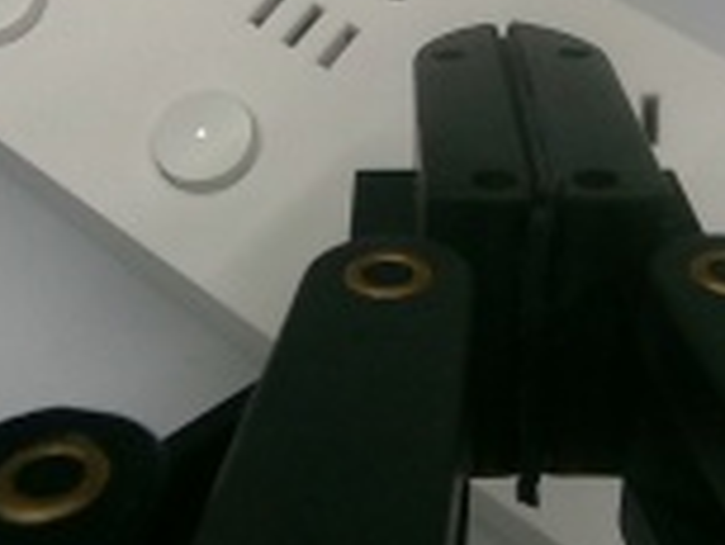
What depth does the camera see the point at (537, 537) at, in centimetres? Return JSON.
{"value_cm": 12.0}
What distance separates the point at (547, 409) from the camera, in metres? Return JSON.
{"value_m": 0.088}
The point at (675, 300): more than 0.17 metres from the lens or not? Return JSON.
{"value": false}
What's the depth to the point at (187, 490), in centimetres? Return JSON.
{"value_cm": 6.9}
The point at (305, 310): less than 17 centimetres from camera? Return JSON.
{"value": true}
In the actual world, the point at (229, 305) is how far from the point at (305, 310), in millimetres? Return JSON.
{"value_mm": 64}
